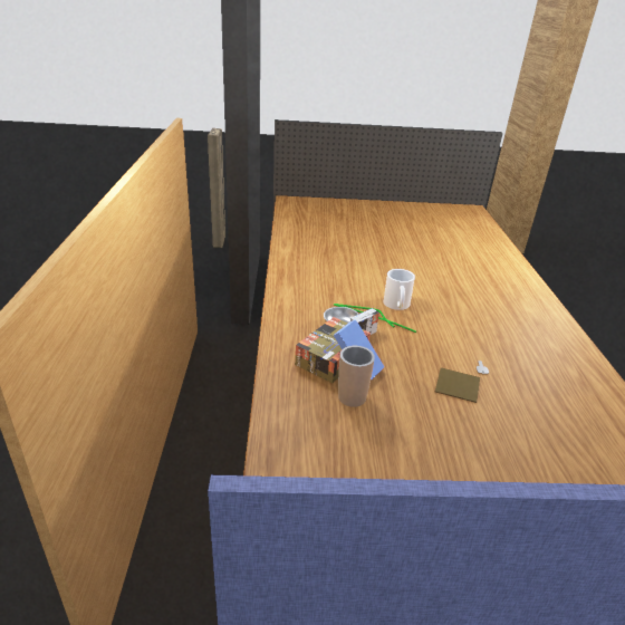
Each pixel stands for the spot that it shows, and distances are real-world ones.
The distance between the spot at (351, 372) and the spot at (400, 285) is 38.9 centimetres.
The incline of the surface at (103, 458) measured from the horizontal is 90 deg.
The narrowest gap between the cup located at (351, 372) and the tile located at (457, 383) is 14.0 centimetres.
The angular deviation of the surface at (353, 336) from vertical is 44 deg.
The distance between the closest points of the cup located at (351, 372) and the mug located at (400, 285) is 29.4 centimetres.
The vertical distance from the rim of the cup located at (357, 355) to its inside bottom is 9.7 centimetres.
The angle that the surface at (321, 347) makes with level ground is 0 deg.
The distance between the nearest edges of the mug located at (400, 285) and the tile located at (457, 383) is 20.5 centimetres.
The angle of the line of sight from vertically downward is 58 deg.
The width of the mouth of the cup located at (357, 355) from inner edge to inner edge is 5.4 centimetres.
